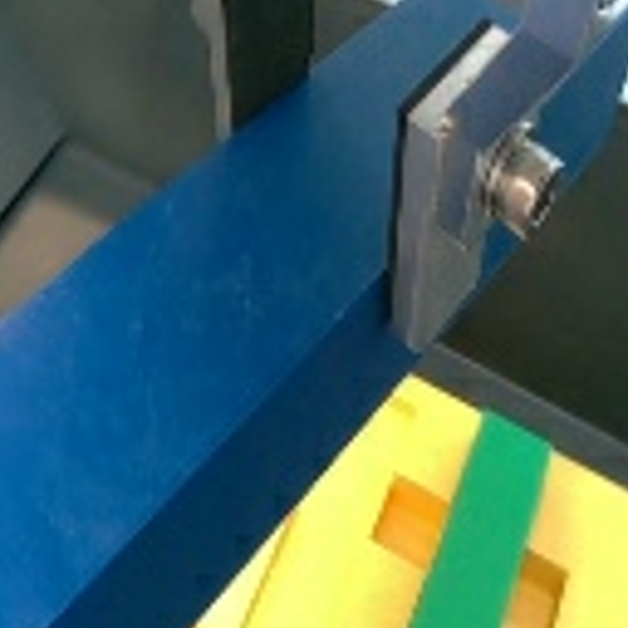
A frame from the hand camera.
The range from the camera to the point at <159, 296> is 13.5 cm.
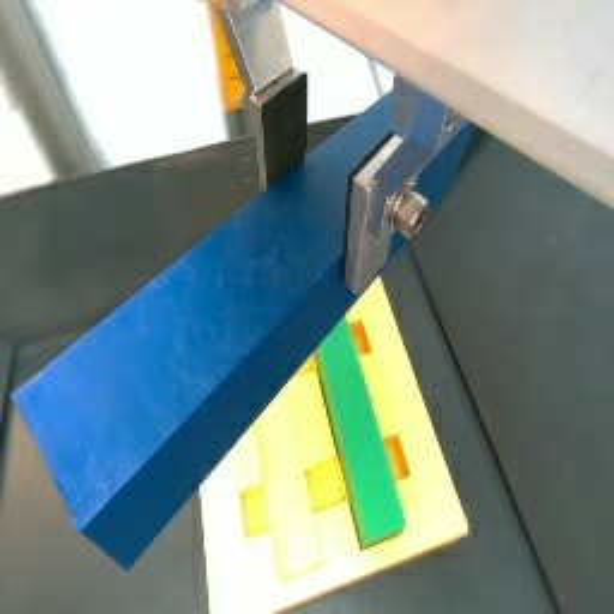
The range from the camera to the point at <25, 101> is 42.4 cm.
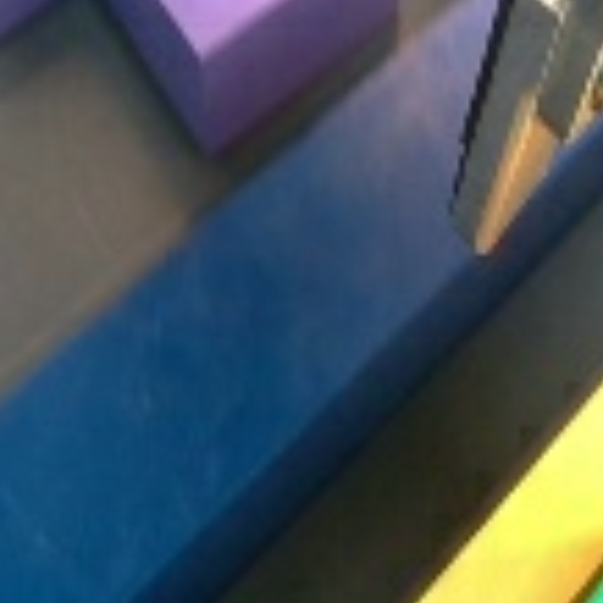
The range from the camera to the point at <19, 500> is 14.9 cm.
